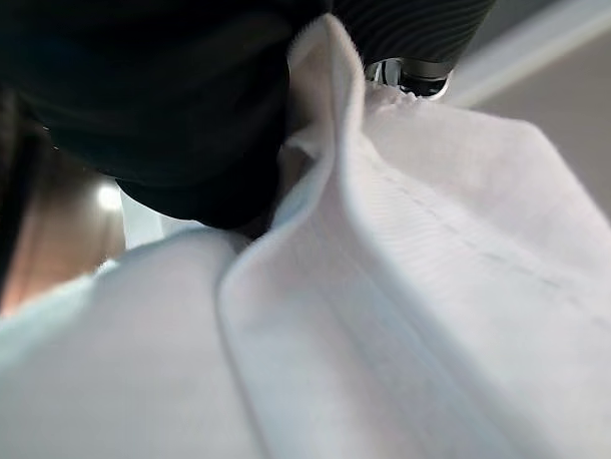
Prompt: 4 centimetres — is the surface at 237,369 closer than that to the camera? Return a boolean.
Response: false

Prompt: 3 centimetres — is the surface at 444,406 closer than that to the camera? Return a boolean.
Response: false

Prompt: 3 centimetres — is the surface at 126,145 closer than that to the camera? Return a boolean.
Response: false

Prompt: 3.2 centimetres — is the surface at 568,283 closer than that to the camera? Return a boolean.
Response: false

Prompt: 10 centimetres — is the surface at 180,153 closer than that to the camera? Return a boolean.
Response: true

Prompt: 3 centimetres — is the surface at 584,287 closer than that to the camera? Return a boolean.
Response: false

